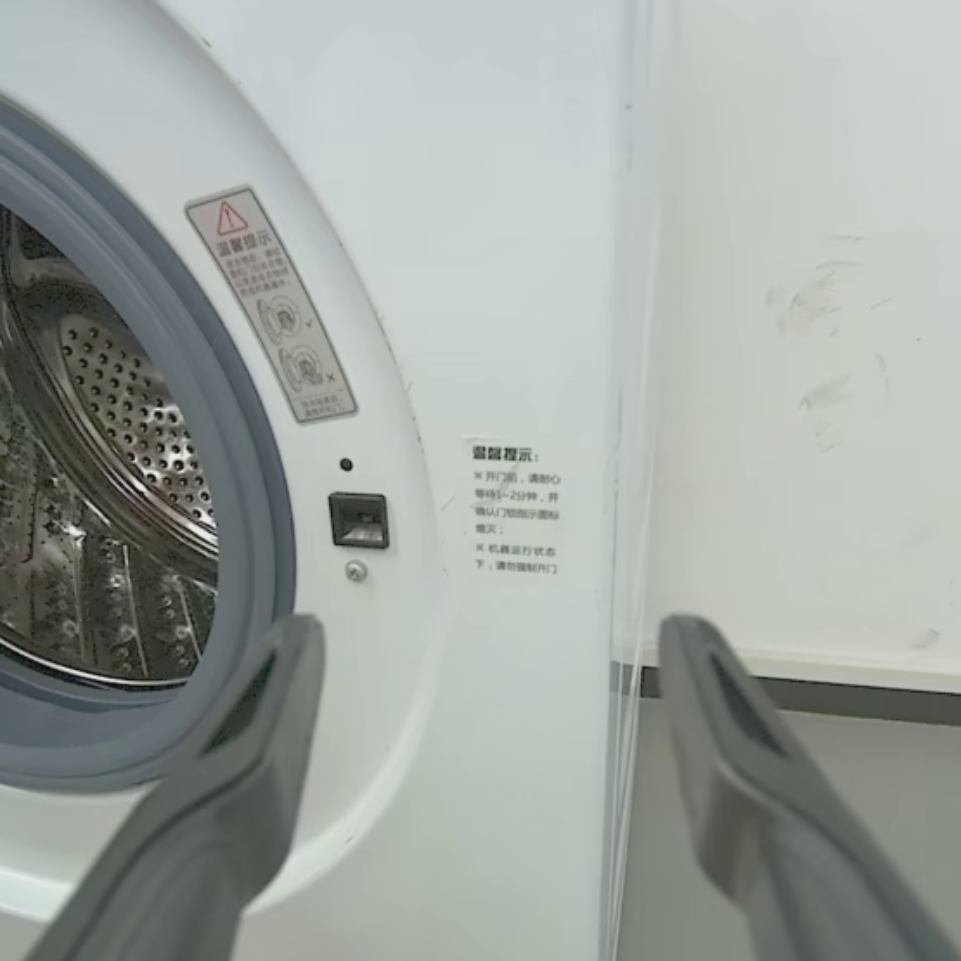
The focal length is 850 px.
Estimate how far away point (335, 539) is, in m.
0.338
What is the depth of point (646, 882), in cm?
78.2
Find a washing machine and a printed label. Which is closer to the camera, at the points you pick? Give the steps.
Washing machine: at (25, 312), depth ≈ 75.8 cm
Printed label: at (232, 225), depth ≈ 29.1 cm
Comparison: 29.1 < 75.8
Closer: printed label
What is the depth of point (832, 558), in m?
0.906
